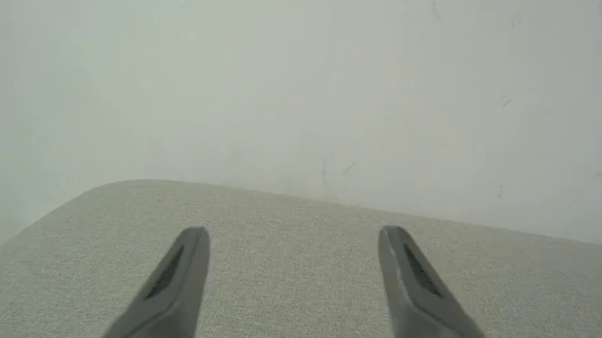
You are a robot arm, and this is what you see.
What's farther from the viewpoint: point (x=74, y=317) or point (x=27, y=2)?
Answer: Point (x=27, y=2).
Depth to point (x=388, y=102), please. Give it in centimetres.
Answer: ~62.4 centimeters.
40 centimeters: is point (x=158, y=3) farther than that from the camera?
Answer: Yep.
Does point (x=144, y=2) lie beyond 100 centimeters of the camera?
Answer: Nope.
